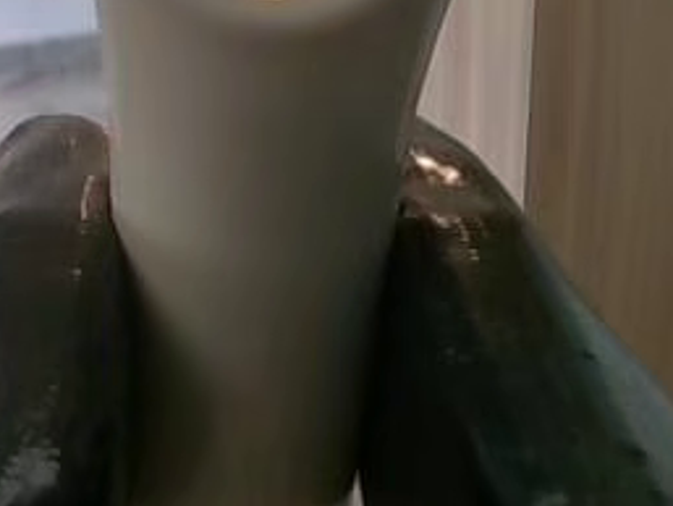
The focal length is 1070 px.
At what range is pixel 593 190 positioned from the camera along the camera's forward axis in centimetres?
106.2

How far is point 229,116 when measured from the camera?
0.065 metres

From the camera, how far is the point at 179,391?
0.251ft

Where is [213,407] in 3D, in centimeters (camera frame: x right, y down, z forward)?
(-0.9, 1.1, 7.6)

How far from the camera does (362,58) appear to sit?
0.212 feet

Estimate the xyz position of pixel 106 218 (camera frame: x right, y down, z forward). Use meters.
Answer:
(-0.016, -0.002, 0.071)

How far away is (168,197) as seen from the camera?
0.225 feet

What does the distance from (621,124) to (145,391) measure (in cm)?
101.0

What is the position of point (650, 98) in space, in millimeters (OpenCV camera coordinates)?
(288, -147, 1041)

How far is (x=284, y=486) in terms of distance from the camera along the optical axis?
83 mm

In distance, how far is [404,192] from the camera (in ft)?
0.266

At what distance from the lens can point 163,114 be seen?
6.7 cm

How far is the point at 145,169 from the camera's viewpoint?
2.70 inches
